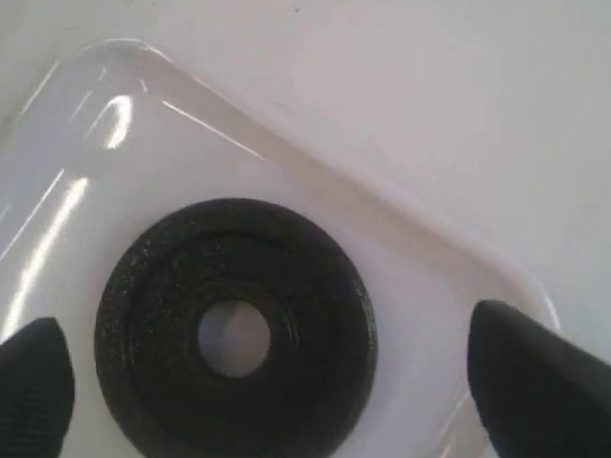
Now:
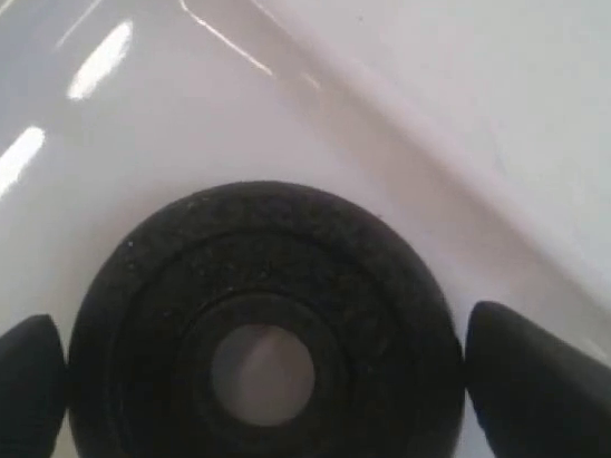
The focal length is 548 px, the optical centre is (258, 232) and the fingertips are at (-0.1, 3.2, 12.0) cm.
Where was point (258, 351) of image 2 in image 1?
[232, 323]
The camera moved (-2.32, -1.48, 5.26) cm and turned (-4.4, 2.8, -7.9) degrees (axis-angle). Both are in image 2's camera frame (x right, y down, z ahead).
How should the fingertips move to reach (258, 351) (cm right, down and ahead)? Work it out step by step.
Same point in image 1: (232, 323)
Lens distortion: small
Without the rotation = (232, 323) rotated by (4.4, -2.8, 7.9) degrees = (196, 274)
Disparity in y = 274 - 351 = -77 px
Pixels from centre = 274 - 232 = 42 px
Depth = (focal length * move down - pixels from centre * move ahead) / disparity = (548 * (-1.48) - 42 * 5.26) / (-77) = (-811.04 - 220.92) / (-77) = -1031.96 / (-77) = 13.4 cm
Right of the camera = (x - centre x) * depth / focal length = (258 - 258) * 13.4 / 548 = 0.0 cm
Down from the camera = (y - centre y) * depth / focal length = (351 - 232) * 13.4 / 548 = 2.9 cm
Offset = (right, down, depth) - fingertips = (0.0, 2.9, 13.4) - (-0.1, 3.2, 12.0) = (0.1, -0.3, 1.4) cm
If I closed now, would that point be between the fingertips? maybe
